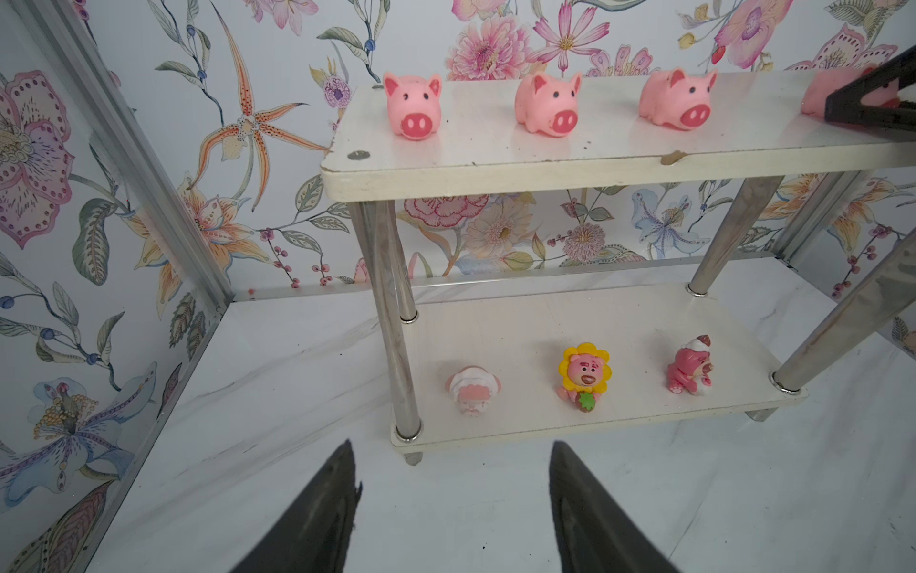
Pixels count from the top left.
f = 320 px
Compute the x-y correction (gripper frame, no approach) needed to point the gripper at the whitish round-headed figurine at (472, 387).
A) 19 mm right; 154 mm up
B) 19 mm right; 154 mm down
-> B
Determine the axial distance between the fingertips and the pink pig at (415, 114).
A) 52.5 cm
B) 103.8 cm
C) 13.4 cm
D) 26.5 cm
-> C
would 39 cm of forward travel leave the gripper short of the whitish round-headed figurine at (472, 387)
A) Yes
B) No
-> B
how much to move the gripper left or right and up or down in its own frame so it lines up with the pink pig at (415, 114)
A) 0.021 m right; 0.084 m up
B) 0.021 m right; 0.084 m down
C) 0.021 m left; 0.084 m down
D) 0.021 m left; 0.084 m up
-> D
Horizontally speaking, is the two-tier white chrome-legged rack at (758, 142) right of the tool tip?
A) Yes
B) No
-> A
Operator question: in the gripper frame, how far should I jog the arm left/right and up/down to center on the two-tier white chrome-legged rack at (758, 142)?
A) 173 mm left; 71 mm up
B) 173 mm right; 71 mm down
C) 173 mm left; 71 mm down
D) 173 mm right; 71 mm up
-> D
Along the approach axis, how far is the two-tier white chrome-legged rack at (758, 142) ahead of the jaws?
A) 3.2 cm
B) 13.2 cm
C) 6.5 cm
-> B
